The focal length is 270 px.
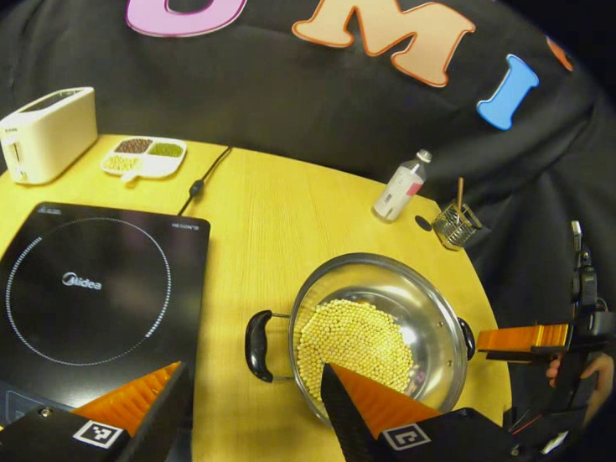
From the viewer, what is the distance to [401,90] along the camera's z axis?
47.9 centimetres

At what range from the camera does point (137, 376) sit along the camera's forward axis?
0.158 metres

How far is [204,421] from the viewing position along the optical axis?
181 mm

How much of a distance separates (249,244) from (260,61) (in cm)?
41.2

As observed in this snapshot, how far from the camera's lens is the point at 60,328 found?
153mm

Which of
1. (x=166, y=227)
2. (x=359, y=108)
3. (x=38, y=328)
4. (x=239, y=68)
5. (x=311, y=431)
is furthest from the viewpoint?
(x=359, y=108)

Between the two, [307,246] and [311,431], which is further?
[307,246]

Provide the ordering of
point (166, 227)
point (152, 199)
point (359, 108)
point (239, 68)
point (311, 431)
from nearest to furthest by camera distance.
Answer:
1. point (311, 431)
2. point (166, 227)
3. point (152, 199)
4. point (239, 68)
5. point (359, 108)

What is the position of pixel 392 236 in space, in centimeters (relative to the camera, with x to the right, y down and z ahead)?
(17.2, 1.0, 52.5)

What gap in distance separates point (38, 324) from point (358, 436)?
28.4cm

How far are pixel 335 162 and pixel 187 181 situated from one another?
0.354 metres

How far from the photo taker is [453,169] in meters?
0.634

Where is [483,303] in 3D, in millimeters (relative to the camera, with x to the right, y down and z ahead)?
(414, 170, 502)

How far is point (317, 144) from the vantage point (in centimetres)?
59.8

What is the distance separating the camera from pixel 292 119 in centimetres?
54.7

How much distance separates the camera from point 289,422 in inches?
8.34

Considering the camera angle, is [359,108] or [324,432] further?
[359,108]

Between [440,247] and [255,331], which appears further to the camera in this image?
[440,247]

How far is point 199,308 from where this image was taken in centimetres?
23.3

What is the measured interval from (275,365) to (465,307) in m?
0.420

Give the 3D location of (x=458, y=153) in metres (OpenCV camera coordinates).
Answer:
(0.402, -0.234, 0.598)

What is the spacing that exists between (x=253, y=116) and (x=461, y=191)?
50.5cm

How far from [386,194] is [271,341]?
1.265 feet
